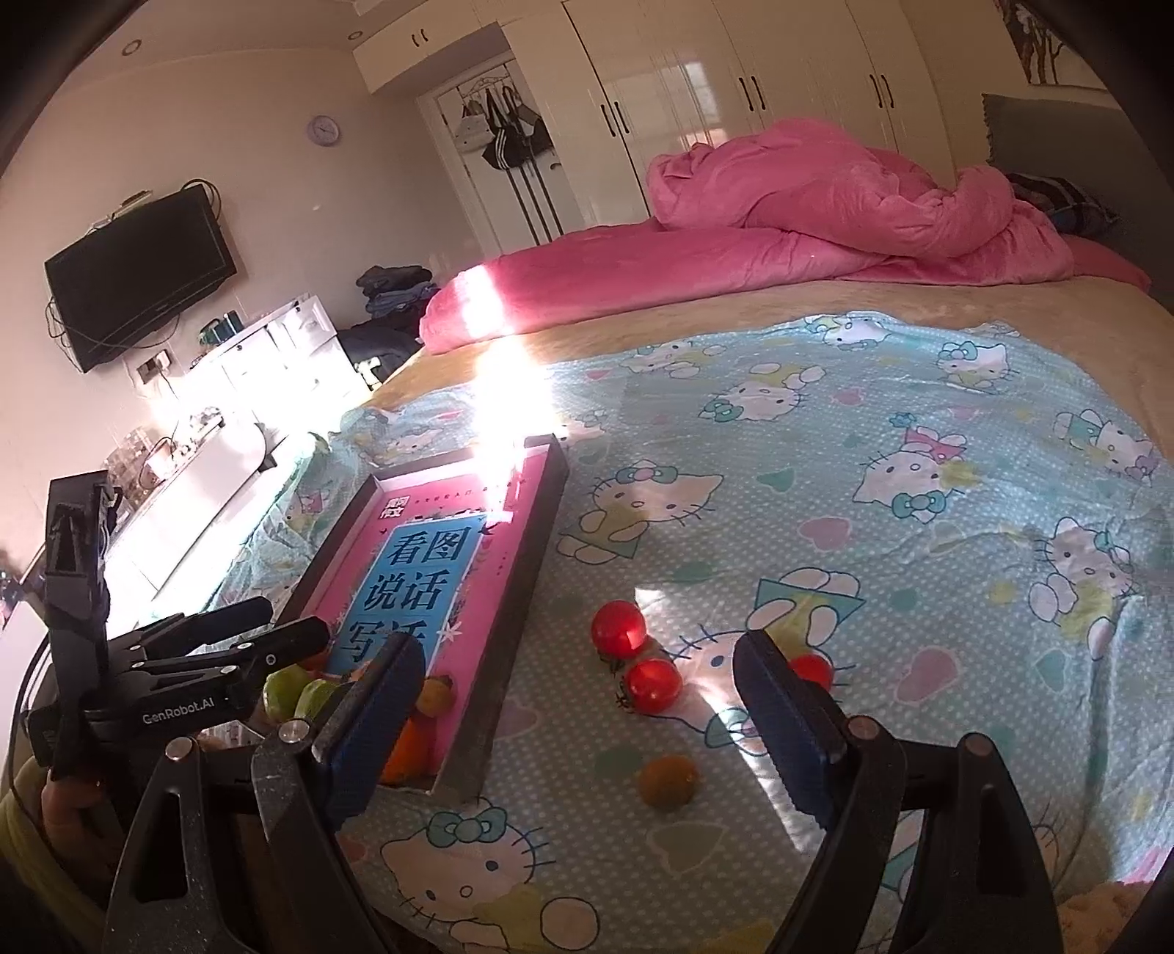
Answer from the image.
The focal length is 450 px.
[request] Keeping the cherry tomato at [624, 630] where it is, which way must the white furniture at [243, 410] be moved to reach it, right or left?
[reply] Right
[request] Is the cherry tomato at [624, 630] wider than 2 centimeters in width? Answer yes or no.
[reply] Yes
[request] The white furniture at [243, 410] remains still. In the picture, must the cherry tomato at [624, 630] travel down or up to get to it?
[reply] Up
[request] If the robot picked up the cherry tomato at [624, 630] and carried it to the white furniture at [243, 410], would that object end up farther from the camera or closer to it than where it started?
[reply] Farther
